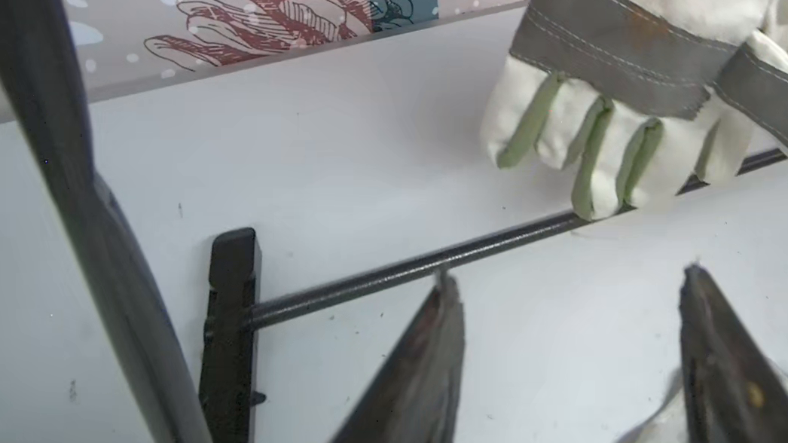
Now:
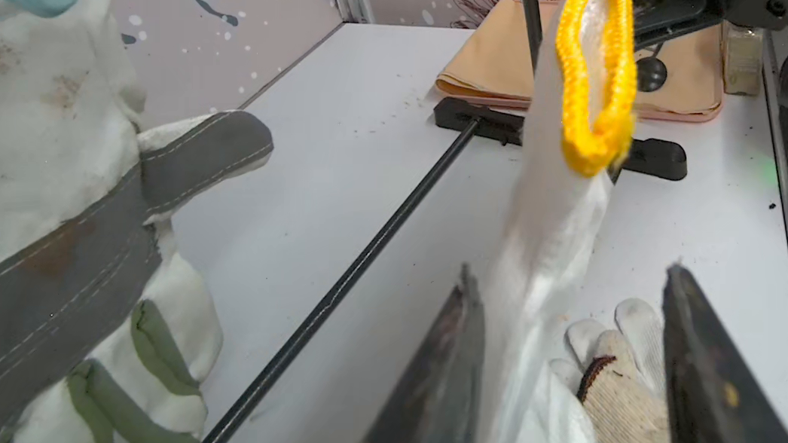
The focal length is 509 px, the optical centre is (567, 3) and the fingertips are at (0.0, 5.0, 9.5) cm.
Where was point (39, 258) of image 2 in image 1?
[638, 19]
